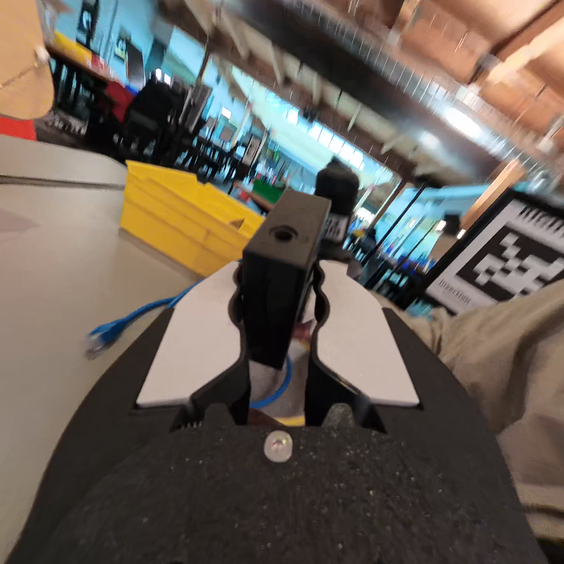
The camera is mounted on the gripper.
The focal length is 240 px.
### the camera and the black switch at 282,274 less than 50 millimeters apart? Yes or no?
No.

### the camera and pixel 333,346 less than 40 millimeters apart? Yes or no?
No.

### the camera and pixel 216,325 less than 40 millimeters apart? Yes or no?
No.

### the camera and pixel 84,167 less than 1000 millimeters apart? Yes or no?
Yes.

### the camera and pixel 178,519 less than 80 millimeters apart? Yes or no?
Yes.

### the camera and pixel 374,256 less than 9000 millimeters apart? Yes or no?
Yes.

